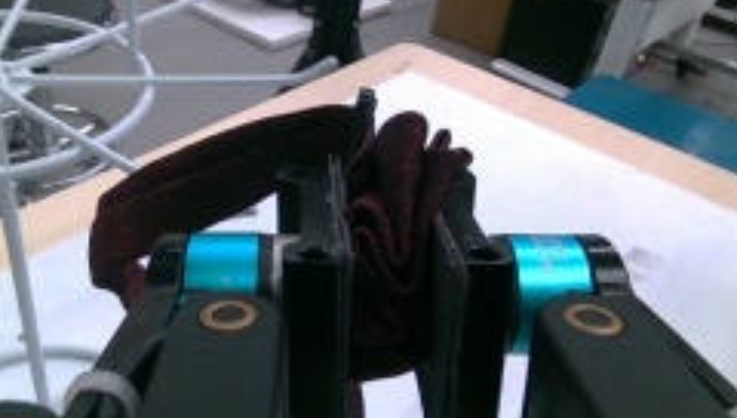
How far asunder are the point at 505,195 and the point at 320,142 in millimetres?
449

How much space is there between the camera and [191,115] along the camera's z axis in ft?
6.02

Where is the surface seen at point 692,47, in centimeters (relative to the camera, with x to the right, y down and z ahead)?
(132.2, -66.7, 284.2)

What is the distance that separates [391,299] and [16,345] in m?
0.33

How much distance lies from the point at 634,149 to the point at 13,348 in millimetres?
588

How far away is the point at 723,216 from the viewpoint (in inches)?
23.25

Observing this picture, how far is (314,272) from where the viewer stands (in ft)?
0.26

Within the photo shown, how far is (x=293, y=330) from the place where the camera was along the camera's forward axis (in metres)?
0.08

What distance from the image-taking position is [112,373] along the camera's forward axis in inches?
2.66

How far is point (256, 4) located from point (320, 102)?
1.87 meters

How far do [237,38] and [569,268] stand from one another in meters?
2.29

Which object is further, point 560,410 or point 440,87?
point 440,87

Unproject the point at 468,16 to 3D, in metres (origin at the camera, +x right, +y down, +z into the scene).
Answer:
(0.355, -0.698, 2.433)

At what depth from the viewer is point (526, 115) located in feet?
2.39

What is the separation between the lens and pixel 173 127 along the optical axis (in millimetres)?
1771

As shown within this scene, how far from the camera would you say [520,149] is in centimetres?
62.6

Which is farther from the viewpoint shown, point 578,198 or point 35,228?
point 578,198

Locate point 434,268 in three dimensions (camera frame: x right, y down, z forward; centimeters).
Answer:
(0.9, 0.8, 9.5)

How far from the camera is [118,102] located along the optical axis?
1.86 metres

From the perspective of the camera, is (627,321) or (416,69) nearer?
(627,321)

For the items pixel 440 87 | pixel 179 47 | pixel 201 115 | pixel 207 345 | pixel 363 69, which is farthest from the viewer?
pixel 179 47

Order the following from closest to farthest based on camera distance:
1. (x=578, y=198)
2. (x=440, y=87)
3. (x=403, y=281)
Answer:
1. (x=403, y=281)
2. (x=578, y=198)
3. (x=440, y=87)

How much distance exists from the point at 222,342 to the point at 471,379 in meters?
0.04
